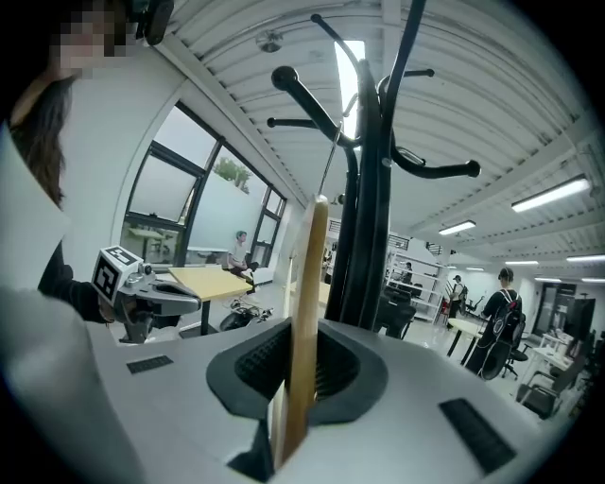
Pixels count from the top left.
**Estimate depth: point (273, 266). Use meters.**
4.02 meters

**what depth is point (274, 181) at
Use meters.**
3.13 meters

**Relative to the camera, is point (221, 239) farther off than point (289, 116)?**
yep

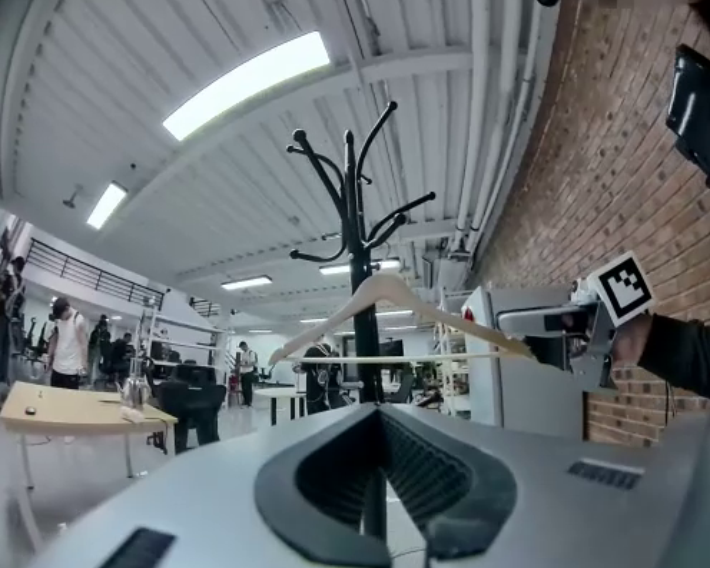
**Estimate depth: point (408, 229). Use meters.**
2.72 meters

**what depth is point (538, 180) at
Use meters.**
1.12 meters

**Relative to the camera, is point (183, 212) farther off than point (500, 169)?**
yep

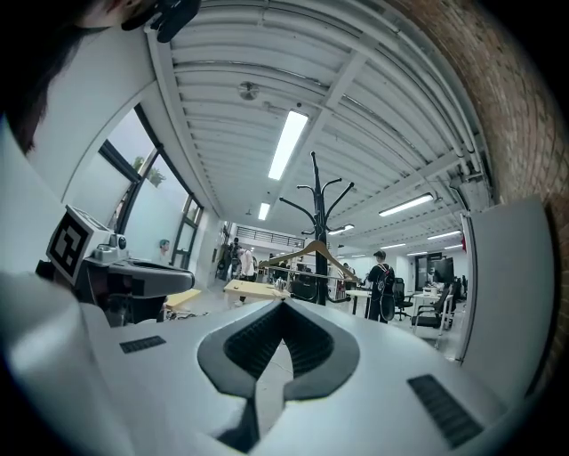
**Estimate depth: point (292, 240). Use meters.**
4.75 meters

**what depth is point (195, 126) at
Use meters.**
1.45 meters

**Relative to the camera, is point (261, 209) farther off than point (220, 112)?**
yep

